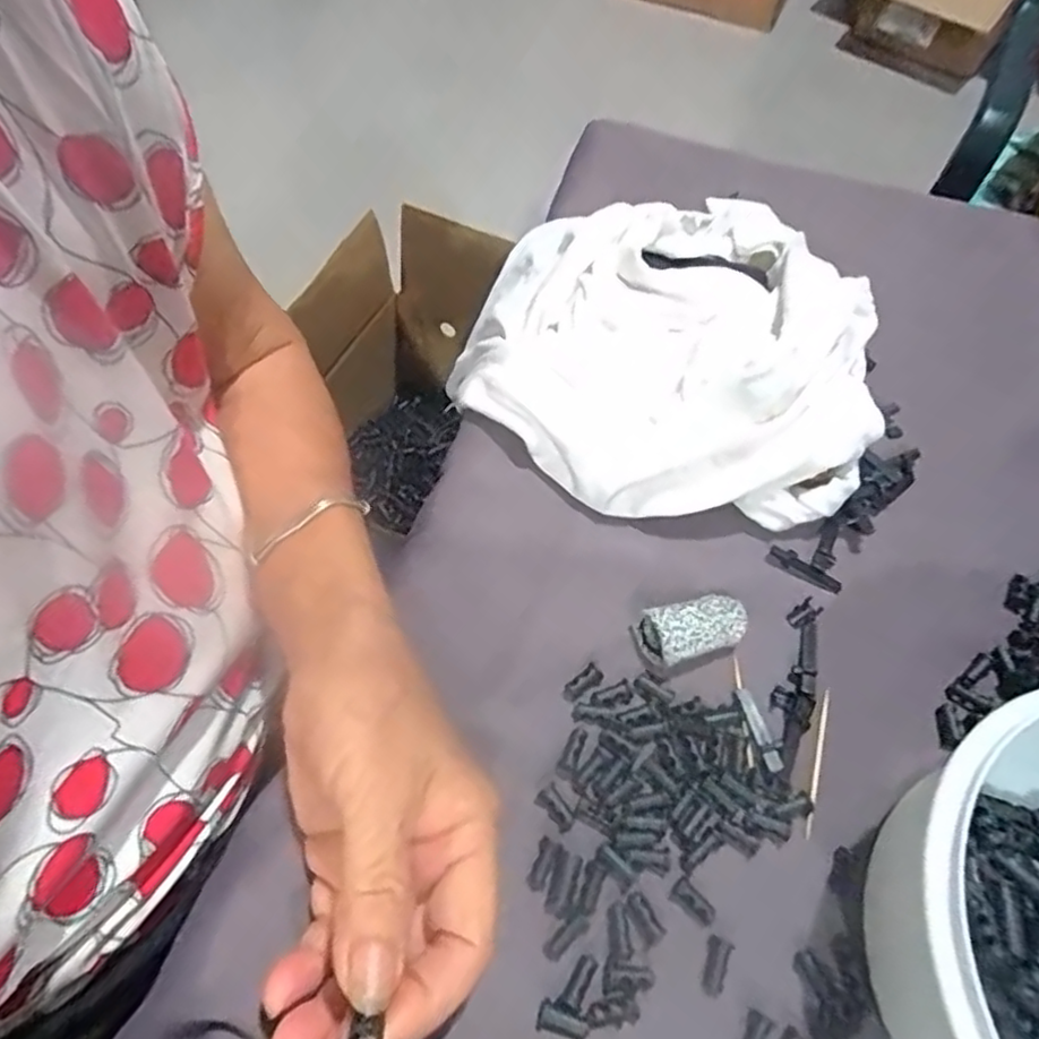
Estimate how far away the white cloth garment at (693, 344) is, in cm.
38.0
